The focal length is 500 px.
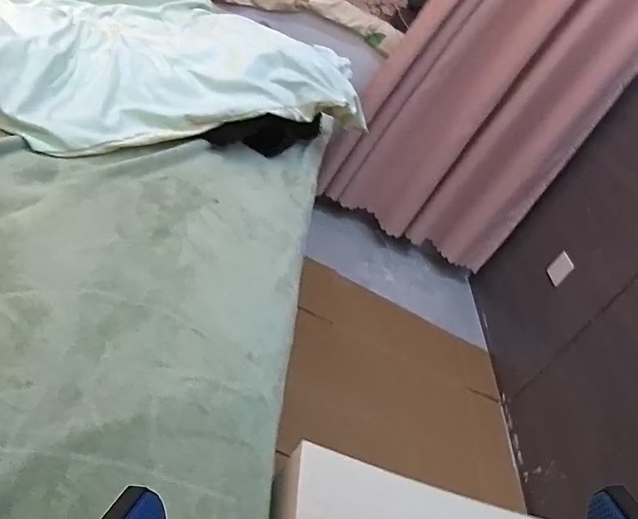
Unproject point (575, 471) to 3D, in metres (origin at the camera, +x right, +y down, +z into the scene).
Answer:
(0.575, 0.464, 0.944)

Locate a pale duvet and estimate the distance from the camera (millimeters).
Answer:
[45, 47], 477 millimeters

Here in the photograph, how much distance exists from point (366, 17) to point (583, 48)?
27.07 inches

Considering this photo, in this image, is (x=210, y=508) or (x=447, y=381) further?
(x=447, y=381)

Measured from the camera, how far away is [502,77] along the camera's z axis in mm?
1393

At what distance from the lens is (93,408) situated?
0.267 meters

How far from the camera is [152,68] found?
59.0 cm

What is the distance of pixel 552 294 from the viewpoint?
1351mm

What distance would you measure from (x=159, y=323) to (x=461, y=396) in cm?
107.2

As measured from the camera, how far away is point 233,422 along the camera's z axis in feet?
1.037

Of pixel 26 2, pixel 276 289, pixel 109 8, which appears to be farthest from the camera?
pixel 109 8

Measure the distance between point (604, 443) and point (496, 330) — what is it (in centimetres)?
64.4

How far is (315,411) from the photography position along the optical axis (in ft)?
3.199

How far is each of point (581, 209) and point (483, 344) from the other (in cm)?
54.6

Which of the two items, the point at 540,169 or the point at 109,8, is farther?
the point at 540,169

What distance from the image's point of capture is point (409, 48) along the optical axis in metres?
1.392

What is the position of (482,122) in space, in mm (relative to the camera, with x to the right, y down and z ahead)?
(496, -443, 1473)

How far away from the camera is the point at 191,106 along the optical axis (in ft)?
1.935
